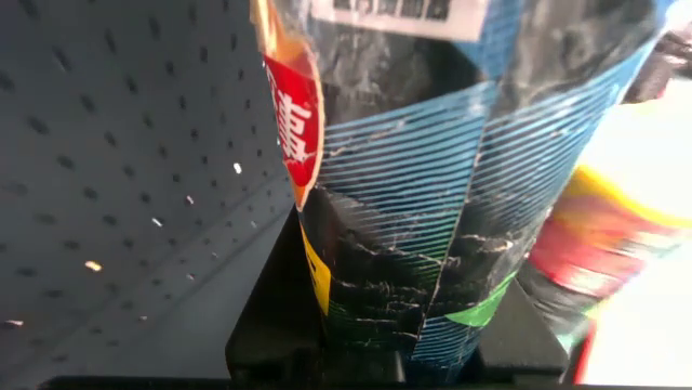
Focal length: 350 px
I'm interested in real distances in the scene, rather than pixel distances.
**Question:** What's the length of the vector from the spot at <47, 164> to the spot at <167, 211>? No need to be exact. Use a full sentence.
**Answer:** From the spot at <47, 164> to the spot at <167, 211> it is 86 millimetres.

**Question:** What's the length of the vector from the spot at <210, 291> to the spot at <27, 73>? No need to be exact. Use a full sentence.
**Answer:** From the spot at <210, 291> to the spot at <27, 73> it is 211 millimetres.

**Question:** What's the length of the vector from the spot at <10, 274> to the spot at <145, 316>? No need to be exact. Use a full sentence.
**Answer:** From the spot at <10, 274> to the spot at <145, 316> it is 111 millimetres.

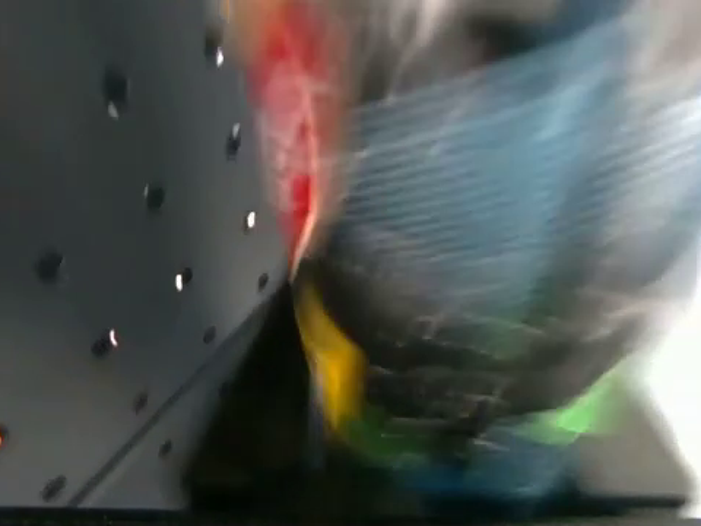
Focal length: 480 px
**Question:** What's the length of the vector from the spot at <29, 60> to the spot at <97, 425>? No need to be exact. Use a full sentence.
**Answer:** From the spot at <29, 60> to the spot at <97, 425> it is 80 millimetres.

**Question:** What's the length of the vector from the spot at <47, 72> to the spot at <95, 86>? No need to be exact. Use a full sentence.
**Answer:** From the spot at <47, 72> to the spot at <95, 86> it is 9 millimetres.

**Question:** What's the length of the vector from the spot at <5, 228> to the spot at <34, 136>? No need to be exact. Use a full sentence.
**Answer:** From the spot at <5, 228> to the spot at <34, 136> it is 16 millimetres.

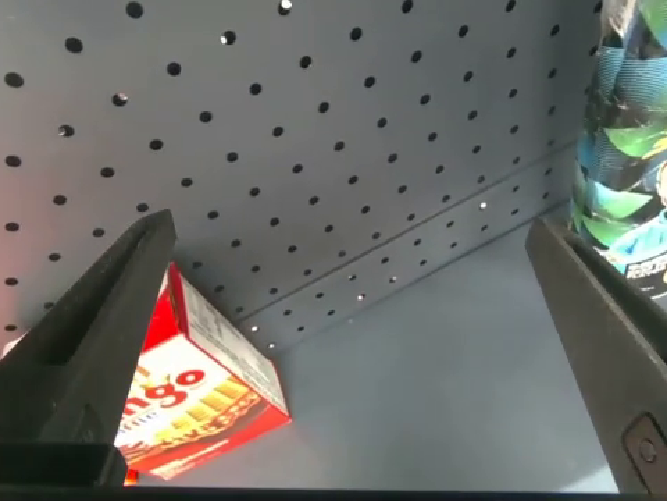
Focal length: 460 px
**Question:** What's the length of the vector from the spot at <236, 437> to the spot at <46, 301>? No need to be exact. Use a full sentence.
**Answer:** From the spot at <236, 437> to the spot at <46, 301> it is 140 millimetres.

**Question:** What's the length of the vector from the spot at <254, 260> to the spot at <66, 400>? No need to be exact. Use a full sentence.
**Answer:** From the spot at <254, 260> to the spot at <66, 400> it is 195 millimetres.

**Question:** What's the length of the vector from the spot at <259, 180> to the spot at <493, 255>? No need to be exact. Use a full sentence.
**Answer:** From the spot at <259, 180> to the spot at <493, 255> it is 190 millimetres.

